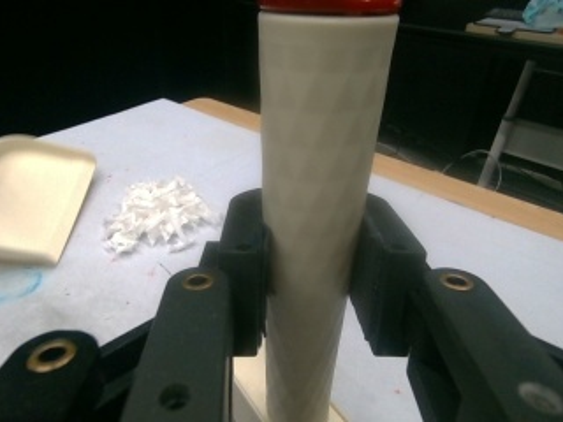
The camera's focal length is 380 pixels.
real distance the spot at (532, 120) to the spot at (189, 280) ... 176 cm.
depth separation the spot at (317, 169) to the spot at (307, 327) ... 2 cm.
estimated depth of the spot at (189, 280) ... 7 cm.
farther from camera (the spot at (500, 81) vs the spot at (331, 67)) ... The spot at (500, 81).
